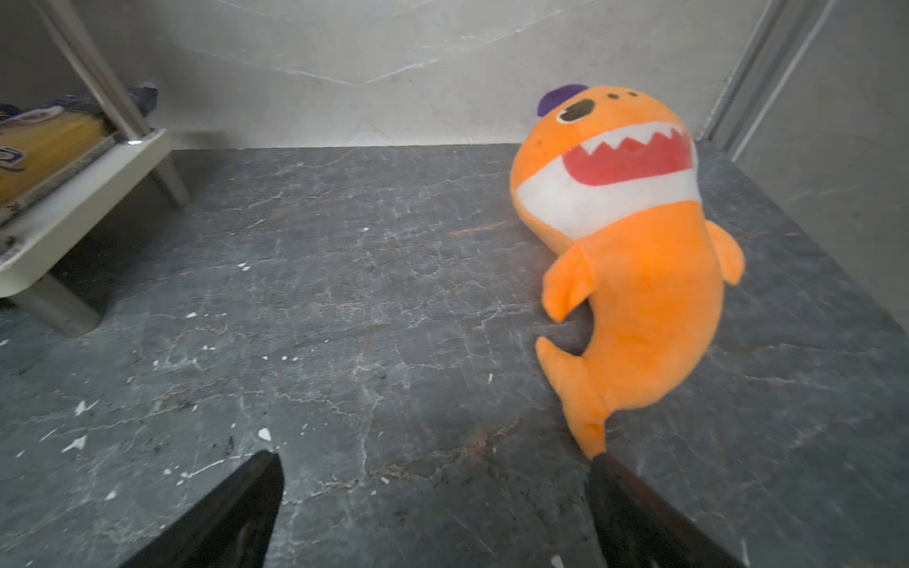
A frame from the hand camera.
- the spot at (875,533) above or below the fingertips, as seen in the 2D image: Below.
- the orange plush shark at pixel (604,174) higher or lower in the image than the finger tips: Higher.
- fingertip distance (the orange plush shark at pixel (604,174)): 17.7 centimetres.
